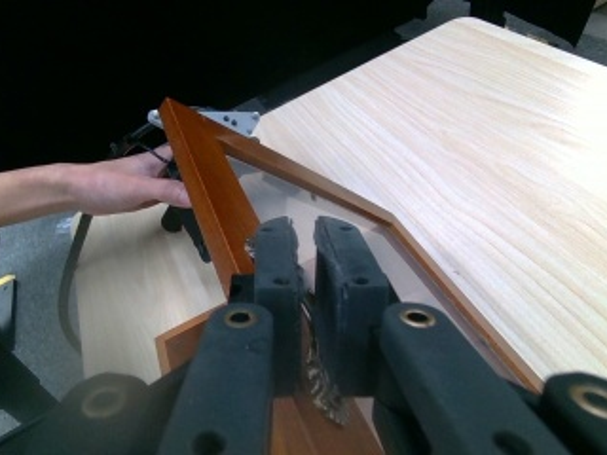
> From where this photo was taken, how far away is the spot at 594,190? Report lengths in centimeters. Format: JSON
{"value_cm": 36.4}
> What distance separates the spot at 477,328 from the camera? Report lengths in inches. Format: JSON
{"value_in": 10.7}
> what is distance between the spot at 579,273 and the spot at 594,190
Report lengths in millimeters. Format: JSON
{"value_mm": 87}
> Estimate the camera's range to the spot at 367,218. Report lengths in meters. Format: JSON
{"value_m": 0.333}
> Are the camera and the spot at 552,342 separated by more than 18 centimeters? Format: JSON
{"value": true}
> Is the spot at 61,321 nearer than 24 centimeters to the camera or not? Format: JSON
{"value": false}
